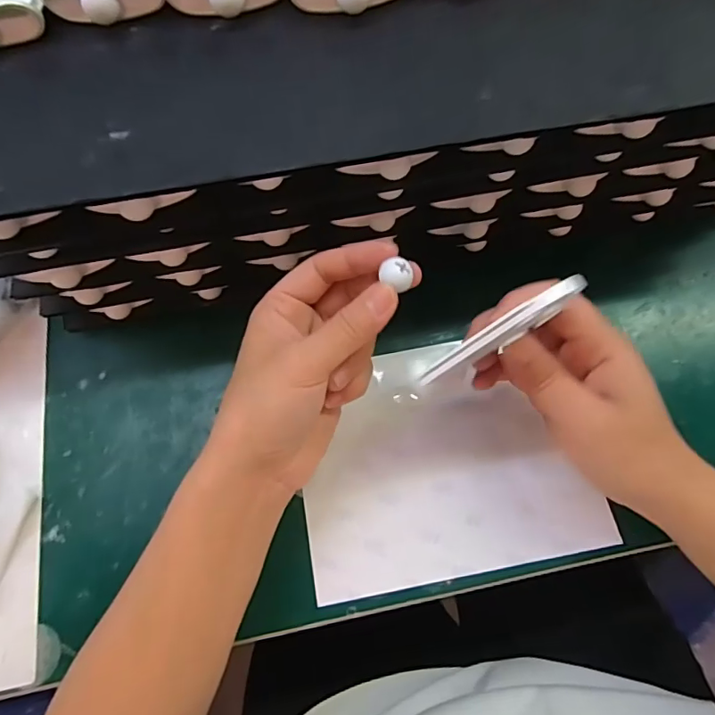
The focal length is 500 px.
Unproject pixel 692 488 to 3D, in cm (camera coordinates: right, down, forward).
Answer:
(15.5, 6.0, 23.1)

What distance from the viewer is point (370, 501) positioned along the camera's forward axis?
0.301 m

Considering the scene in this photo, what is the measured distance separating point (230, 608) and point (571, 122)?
0.911ft

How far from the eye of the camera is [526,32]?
0.229 metres

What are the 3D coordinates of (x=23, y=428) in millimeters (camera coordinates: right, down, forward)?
(-209, 44, 323)

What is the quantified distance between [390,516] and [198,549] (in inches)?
4.37

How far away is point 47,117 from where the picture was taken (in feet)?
0.755

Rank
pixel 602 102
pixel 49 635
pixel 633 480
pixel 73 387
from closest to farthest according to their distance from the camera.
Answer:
pixel 602 102 → pixel 633 480 → pixel 49 635 → pixel 73 387

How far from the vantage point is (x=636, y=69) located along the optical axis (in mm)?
219

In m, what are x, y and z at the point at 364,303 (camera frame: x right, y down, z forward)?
(0.003, -0.026, 0.235)

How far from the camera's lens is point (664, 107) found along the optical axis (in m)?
0.213

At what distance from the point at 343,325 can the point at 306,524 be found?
5.17 inches

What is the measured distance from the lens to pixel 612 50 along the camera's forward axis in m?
0.225

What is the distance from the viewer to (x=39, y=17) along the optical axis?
23.9cm

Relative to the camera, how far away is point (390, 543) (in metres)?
0.293

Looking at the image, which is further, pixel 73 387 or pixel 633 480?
pixel 73 387

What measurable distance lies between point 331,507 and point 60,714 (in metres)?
0.151

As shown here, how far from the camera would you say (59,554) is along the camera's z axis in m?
0.298

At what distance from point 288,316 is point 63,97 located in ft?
0.484

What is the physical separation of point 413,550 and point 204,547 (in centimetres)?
11.8

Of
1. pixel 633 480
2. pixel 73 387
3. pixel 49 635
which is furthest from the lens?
pixel 73 387

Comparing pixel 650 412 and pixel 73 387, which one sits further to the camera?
pixel 73 387

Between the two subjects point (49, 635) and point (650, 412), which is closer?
point (650, 412)
